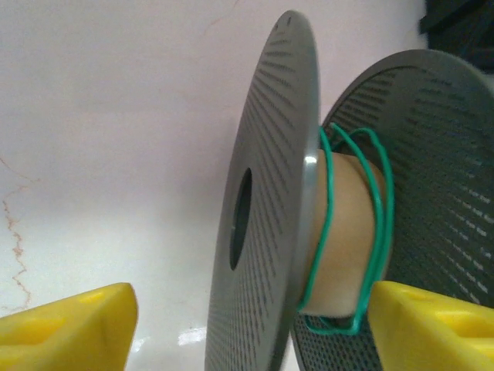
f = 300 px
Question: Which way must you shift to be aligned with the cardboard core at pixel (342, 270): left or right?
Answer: right

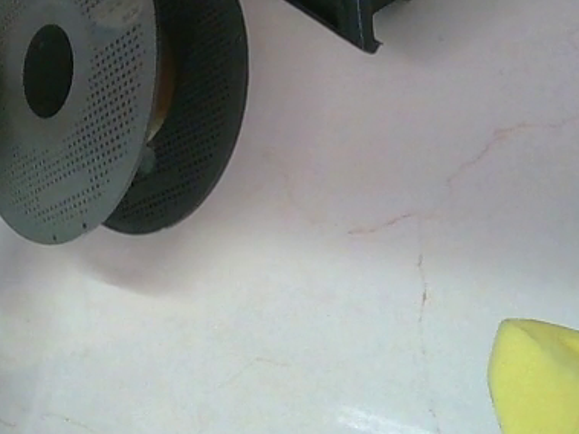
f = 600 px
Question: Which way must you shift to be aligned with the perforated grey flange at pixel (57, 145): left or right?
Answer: left

